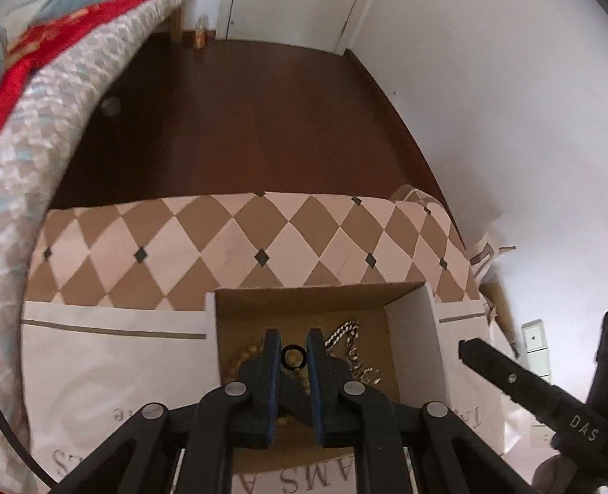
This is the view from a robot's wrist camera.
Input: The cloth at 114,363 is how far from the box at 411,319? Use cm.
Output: 27.2
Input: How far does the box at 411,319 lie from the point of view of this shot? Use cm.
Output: 23.2
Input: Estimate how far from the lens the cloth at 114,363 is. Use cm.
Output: 17.4
